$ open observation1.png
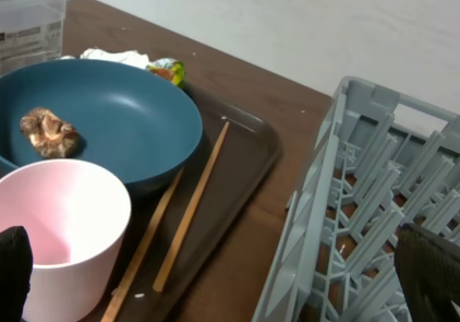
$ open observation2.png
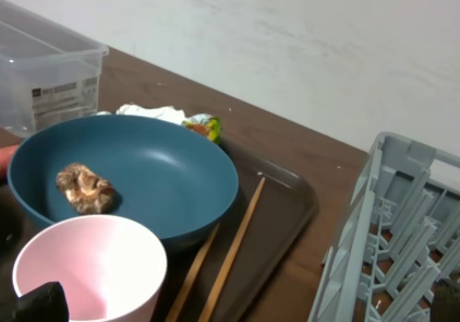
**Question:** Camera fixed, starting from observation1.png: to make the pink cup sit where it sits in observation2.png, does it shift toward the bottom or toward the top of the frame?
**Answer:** Toward the bottom

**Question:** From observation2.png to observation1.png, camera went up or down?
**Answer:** Down

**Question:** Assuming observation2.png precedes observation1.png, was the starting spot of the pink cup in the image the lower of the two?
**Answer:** Yes

